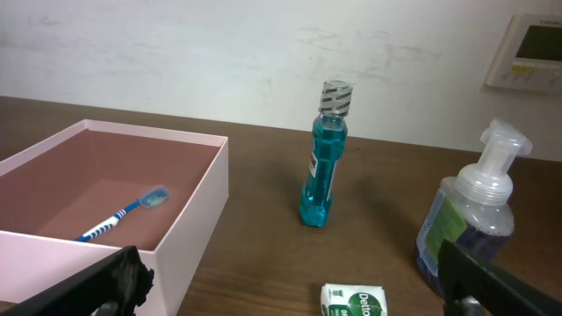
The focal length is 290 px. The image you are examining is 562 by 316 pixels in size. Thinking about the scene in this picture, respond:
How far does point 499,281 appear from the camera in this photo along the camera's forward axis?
6.6 cm

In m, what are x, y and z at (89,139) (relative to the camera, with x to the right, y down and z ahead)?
(-0.250, -0.024, 0.374)

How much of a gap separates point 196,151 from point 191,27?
0.31 meters

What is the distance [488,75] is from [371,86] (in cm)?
21.5

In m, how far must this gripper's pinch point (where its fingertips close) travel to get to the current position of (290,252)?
0.24

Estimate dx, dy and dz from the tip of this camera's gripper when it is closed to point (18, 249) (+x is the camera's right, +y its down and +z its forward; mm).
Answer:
(-186, 32, 107)

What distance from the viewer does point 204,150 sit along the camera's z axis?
0.36 metres

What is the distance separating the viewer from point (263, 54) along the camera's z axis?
0.56m

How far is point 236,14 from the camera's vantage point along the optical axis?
533 mm

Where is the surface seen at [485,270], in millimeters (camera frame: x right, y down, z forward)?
(50, 28, 69)

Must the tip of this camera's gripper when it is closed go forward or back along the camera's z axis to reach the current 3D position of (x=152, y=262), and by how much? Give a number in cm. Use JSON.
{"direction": "forward", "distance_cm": 9.9}

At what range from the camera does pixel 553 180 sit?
1.723 feet

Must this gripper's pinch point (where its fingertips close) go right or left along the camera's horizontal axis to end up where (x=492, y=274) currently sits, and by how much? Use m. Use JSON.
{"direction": "right", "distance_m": 0.051}

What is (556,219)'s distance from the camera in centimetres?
42.1

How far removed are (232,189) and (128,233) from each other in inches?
5.74

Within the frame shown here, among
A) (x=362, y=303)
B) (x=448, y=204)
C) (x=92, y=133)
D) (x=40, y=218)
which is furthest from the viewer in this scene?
(x=92, y=133)

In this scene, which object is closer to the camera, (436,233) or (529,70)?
(436,233)

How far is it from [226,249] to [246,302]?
68mm

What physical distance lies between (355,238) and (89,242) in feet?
1.00

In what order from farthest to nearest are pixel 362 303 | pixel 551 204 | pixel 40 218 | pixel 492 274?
pixel 551 204 → pixel 40 218 → pixel 362 303 → pixel 492 274

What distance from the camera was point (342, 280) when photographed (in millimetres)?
294

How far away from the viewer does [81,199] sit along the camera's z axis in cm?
37.0

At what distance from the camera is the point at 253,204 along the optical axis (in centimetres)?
39.0

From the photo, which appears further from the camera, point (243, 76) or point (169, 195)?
point (243, 76)

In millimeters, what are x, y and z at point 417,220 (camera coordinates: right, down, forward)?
(192, 88, 392)

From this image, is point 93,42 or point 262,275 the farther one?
point 93,42

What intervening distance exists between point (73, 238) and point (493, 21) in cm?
71.3
